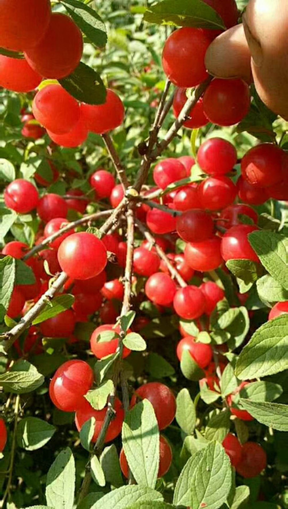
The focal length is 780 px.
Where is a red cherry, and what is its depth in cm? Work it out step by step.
Location: (57, 48)
Edge pixels: (44, 75), (71, 19)
Apparent size = sqrt((71 - 44)^2 + (75 - 19)^2) = 62 px
Physical size: about 1.8 cm
Distance from the camera = focal length * physical size / apparent size = 780 * 1.8 / 62 = 22.6 cm
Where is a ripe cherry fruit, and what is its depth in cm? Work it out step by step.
Location: (185, 56)
Edge pixels: (181, 86), (190, 27)
Apparent size = sqrt((190 - 181)^2 + (86 - 27)^2) = 60 px
Physical size: about 1.8 cm
Distance from the camera = focal length * physical size / apparent size = 780 * 1.8 / 60 = 23.4 cm
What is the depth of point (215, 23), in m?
0.229
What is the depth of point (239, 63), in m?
0.222
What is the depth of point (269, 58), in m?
0.201
